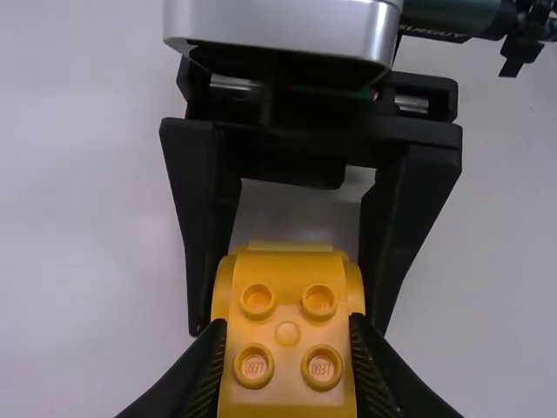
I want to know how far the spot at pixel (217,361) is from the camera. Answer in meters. 0.075 m
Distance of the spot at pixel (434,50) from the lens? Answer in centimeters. 26.4 cm
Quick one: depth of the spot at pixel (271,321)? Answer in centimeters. 8.8 cm
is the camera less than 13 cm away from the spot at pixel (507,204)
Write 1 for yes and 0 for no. 0
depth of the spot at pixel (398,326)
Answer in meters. 0.147 m
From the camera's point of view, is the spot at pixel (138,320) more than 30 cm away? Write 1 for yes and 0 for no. 0
